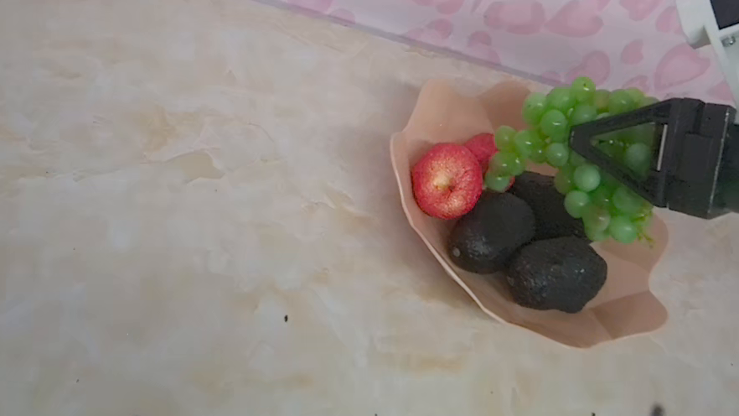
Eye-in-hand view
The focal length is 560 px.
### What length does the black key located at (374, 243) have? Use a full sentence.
There isn't a black key in this view.

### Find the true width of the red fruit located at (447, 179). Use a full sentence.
Measured across, the red fruit located at (447, 179) comes to 2.2 inches.

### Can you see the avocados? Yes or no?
Yes.

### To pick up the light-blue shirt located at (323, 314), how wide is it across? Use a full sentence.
I can't find the light-blue shirt in this picture.

